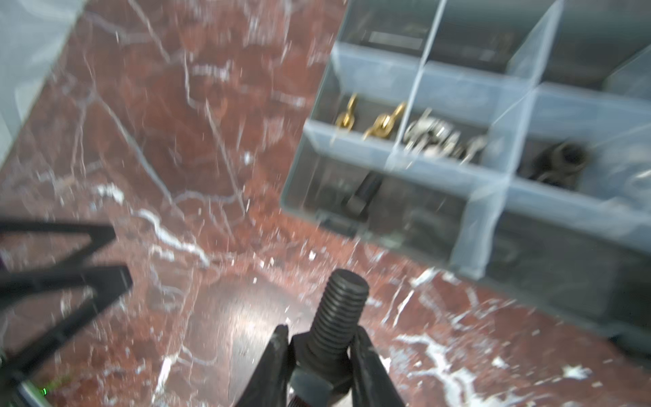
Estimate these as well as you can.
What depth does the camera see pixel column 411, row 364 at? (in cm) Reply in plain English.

19.7cm, roughly.

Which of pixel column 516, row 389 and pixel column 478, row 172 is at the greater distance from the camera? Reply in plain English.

The farther one is pixel column 516, row 389.

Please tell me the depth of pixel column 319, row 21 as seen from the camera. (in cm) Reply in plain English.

Close to 26.1cm.

